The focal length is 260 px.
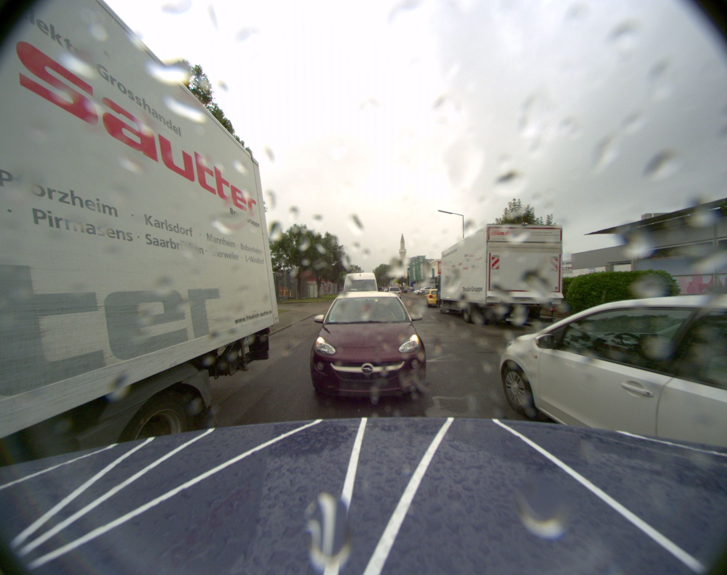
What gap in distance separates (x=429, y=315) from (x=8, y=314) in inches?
577

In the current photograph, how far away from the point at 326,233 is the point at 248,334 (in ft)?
128

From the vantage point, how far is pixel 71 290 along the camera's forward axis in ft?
4.81

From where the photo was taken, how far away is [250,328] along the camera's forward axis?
3315 millimetres

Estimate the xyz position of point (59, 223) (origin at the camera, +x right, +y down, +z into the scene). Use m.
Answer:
(-1.73, -0.38, 1.45)

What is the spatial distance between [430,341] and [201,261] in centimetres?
657

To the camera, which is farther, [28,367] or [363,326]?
[363,326]

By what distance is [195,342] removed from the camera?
2370mm

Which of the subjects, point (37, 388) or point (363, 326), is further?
point (363, 326)

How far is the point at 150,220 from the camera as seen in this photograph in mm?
2052

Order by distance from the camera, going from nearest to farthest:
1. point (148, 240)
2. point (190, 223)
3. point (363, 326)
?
point (148, 240) → point (190, 223) → point (363, 326)

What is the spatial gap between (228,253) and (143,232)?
1136 millimetres

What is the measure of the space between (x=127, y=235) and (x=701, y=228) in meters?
21.5

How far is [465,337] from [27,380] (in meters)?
8.91

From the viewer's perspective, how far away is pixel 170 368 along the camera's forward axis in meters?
2.06

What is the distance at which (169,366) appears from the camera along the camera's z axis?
2.05m

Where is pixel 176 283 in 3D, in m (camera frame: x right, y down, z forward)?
(-1.66, -0.06, 2.24)

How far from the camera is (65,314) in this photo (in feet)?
4.64

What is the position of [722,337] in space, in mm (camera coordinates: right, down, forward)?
(2004, 262, 1433)

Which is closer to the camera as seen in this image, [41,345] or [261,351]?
[41,345]

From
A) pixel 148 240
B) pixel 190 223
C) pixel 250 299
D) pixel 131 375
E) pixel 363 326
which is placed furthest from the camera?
pixel 363 326

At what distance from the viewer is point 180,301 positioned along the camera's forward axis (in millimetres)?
2269

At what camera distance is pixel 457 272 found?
39.1ft
